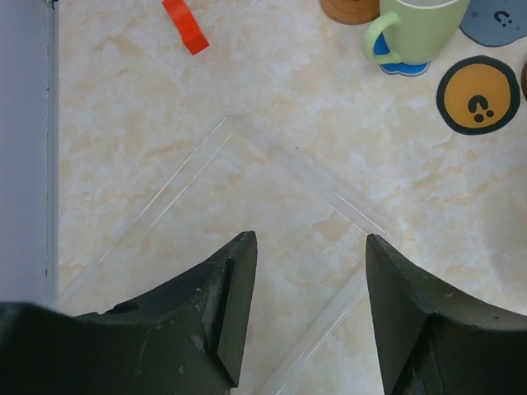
- From the camera's view, is it untrue that the small red block seen at (x=184, y=26) is not to the left of the green cup?
- Yes
- If the image were rotated 180 degrees, which side of the small red block seen at (x=184, y=26) would the green cup be on, right or left?
- Left
- Which way, right or left, should the blue coaster seen at (x=403, y=66) be pushed, as seen from the camera, to bring it to the middle of the picture?
- Left
- If you cut the picture in two and binned the half with the part of the blue coaster seen at (x=403, y=66), which half, right or left, did you bin?
- Right
